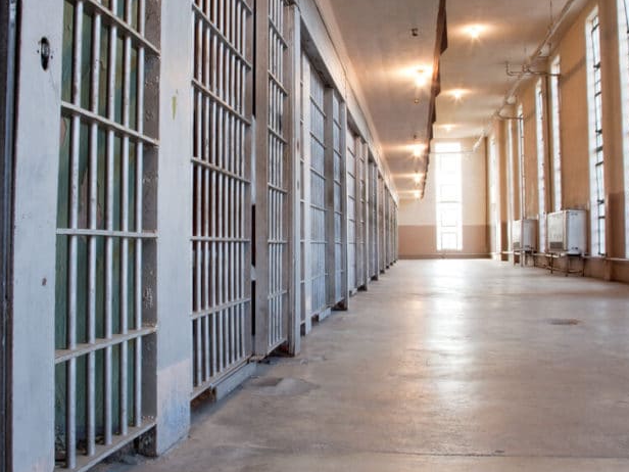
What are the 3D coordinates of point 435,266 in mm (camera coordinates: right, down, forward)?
(5531, 1360, 29535)

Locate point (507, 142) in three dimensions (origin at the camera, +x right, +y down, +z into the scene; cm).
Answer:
(964, -468, 3200)

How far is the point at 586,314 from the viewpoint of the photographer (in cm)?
945

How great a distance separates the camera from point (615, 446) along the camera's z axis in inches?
127

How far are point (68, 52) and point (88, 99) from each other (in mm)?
259

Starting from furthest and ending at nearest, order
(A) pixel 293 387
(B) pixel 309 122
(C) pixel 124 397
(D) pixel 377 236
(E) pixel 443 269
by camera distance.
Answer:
(E) pixel 443 269
(D) pixel 377 236
(B) pixel 309 122
(A) pixel 293 387
(C) pixel 124 397

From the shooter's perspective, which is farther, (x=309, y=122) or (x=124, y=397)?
(x=309, y=122)

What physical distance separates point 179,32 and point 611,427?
313 cm

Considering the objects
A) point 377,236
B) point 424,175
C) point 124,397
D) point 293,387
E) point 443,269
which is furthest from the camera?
point 424,175

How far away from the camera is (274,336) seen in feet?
18.5

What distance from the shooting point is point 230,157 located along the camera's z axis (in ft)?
15.1

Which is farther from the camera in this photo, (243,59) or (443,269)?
(443,269)

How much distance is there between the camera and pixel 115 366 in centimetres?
315

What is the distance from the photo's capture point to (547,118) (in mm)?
23309

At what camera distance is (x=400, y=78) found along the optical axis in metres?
12.9

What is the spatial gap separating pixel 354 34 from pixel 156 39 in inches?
288

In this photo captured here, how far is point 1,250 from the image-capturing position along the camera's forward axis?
1.82 m

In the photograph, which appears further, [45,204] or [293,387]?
[293,387]

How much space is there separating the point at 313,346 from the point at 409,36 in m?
5.65

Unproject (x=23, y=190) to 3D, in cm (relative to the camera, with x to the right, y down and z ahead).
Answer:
(-87, -14, 187)

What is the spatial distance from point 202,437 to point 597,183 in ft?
57.7

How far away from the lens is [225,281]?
178 inches

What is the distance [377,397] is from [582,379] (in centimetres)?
166
